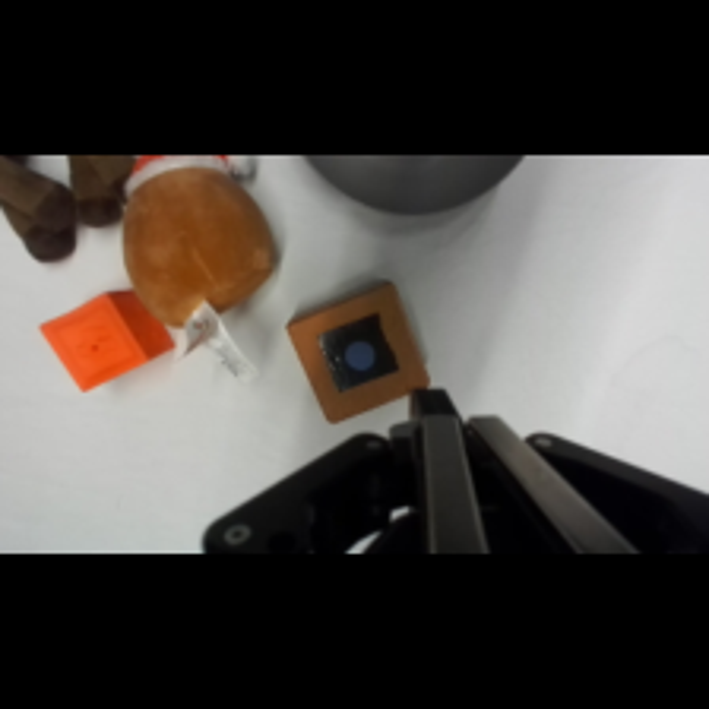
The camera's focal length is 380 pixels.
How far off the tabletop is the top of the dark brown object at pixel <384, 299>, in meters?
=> 0.039
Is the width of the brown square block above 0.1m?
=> No
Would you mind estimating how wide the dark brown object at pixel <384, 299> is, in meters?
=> 0.086
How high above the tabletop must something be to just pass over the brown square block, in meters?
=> 0.039
